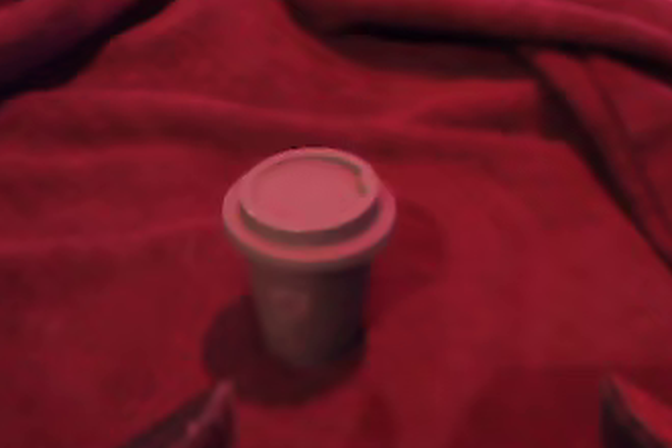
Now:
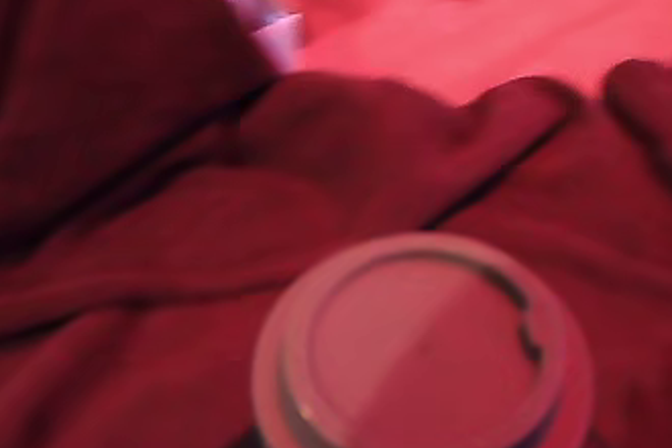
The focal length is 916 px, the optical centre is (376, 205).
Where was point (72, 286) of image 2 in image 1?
out of view
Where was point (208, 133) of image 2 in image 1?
out of view
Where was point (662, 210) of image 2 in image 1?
[306, 59]
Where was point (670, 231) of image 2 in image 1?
[317, 78]
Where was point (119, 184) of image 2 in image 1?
out of view
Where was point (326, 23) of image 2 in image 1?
out of view
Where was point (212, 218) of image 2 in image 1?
out of view
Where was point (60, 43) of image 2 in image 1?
out of view
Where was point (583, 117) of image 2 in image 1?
out of view
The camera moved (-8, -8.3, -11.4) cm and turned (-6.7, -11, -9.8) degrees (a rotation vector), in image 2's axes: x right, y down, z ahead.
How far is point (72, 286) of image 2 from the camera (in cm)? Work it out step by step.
Same point in image 1: out of view, so can't triangulate
Estimated depth ~ 35.5 cm
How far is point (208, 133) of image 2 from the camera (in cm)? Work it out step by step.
Same point in image 1: out of view, so can't triangulate
Estimated depth ~ 39.0 cm
